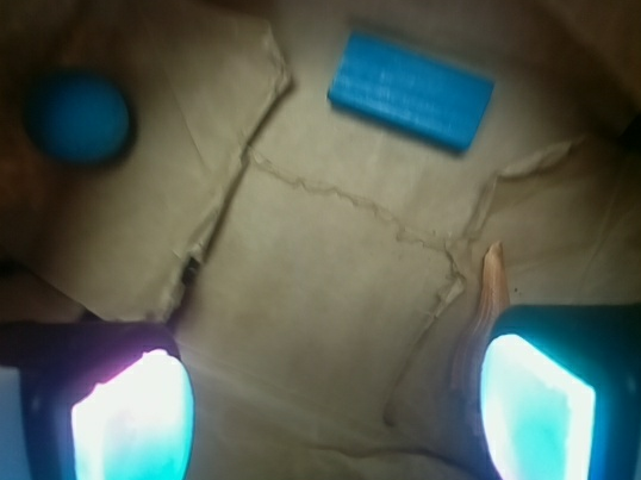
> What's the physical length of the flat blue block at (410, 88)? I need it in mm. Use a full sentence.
The length of the flat blue block at (410, 88) is about 63mm.
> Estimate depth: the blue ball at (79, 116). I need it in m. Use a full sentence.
Looking through the camera, the blue ball at (79, 116) is about 0.169m away.
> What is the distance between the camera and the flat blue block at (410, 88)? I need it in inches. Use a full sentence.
The flat blue block at (410, 88) has a depth from the camera of 6.3in.
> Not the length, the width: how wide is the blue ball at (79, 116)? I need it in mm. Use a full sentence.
The blue ball at (79, 116) measures 49mm across.
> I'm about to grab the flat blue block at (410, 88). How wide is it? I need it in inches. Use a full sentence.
The physical width of the flat blue block at (410, 88) comes out to 1.3in.
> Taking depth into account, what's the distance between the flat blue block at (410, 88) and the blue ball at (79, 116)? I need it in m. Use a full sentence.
A straight line from the flat blue block at (410, 88) to the blue ball at (79, 116) would be 0.144m long.
